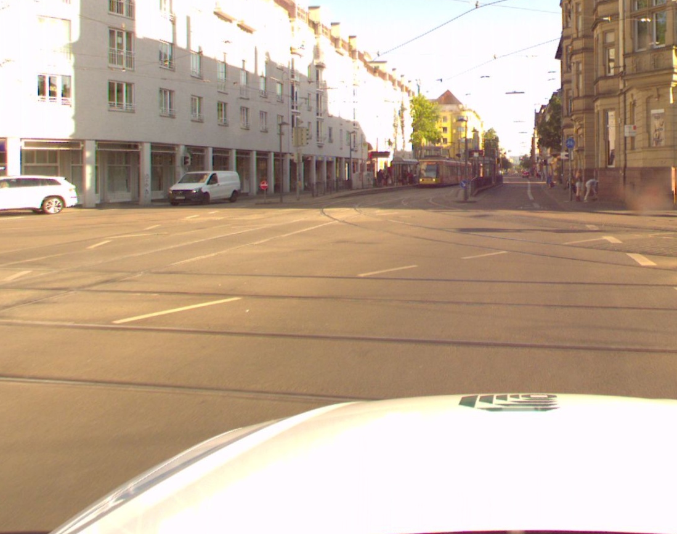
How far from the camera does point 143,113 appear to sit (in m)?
36.0

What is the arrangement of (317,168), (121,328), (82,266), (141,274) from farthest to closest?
(317,168)
(82,266)
(141,274)
(121,328)

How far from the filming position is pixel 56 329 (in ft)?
23.2

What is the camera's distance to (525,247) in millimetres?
11454

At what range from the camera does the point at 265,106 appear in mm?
49817

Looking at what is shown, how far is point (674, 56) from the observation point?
19.7 meters

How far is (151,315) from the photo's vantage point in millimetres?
7470

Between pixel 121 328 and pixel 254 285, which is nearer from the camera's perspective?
pixel 121 328

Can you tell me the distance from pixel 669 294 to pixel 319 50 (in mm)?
57593

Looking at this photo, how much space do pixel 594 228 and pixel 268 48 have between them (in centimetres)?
4051

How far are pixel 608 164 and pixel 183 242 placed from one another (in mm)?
21833

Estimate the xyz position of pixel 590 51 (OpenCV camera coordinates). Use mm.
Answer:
(15759, -13352, 34145)

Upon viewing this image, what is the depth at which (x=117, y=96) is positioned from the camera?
35.9 meters

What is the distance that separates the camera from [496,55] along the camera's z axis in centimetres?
1920

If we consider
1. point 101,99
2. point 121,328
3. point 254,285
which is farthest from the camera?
point 101,99

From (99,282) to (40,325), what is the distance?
2715mm

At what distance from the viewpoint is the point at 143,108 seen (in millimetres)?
35889

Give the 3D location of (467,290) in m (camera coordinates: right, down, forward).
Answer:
(1.67, 0.32, 7.74)

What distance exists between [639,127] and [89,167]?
27202mm

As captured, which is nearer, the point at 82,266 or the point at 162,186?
the point at 82,266

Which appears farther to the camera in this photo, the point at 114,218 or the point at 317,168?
the point at 317,168

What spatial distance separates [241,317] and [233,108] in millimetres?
40097

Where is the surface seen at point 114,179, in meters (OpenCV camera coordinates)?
(-12.49, -5.34, 39.42)
